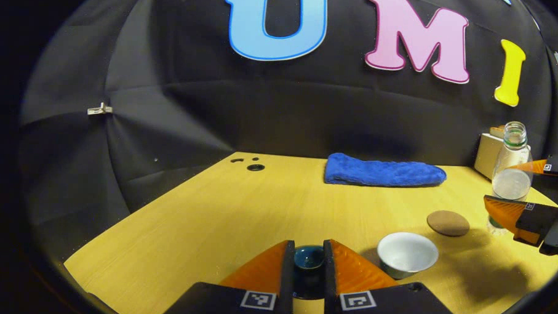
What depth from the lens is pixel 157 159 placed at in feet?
2.153

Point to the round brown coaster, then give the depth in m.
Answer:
(448, 223), 0.249 m

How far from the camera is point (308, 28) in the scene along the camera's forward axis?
437 millimetres

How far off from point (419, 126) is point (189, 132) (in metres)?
0.812

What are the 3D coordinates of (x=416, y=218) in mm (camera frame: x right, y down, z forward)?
(265, 142, 299)

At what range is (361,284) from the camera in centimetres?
7.3

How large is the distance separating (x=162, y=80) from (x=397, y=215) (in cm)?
87.0

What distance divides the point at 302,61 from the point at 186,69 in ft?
1.343

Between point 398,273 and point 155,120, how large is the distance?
814 millimetres

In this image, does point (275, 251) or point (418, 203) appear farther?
point (418, 203)

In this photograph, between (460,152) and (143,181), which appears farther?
(143,181)

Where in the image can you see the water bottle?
(510, 177)

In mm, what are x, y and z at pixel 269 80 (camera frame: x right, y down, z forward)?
(-34, -262, 551)

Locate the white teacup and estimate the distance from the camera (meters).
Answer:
[406, 253], 0.184 meters

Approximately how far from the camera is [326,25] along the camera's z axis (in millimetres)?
424

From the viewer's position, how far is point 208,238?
0.910 ft

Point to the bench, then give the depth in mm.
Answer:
(230, 216), 348 mm

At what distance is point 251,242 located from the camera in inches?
10.88

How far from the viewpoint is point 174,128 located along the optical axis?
0.661m

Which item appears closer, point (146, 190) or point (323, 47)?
point (323, 47)

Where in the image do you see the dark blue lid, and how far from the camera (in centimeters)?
(309,258), 12.0 centimeters

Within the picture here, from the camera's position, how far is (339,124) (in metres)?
0.573

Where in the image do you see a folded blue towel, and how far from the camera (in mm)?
(382, 172), 507 mm
